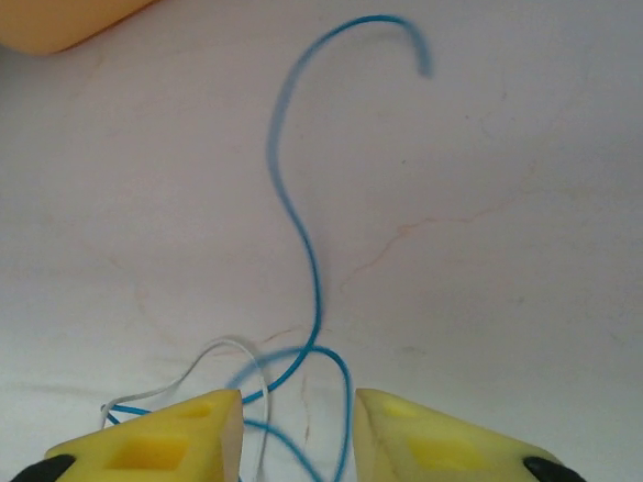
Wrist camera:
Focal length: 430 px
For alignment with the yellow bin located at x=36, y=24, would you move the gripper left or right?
left
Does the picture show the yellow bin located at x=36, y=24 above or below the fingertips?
above
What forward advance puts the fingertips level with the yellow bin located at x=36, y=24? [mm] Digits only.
138
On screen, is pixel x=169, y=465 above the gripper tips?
no
